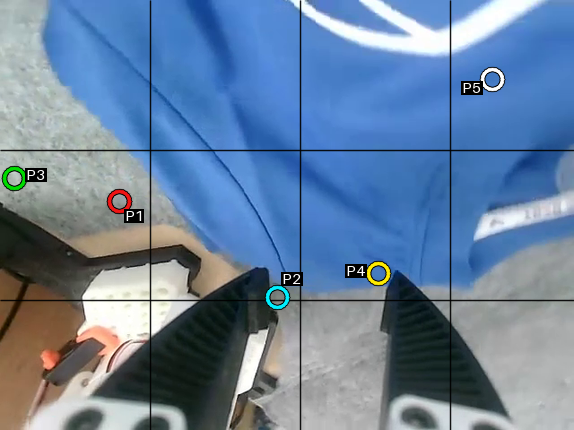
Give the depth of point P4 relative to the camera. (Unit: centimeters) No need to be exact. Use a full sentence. The depth of point P4 is 19 cm.
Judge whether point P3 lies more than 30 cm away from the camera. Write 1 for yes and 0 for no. 0
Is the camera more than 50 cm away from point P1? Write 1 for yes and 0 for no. 0
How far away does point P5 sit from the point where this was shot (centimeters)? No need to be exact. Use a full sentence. The z-distance from the camera to point P5 is 13 cm.
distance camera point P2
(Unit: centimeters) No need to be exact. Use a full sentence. From the lens, point P2 is about 21 cm away.
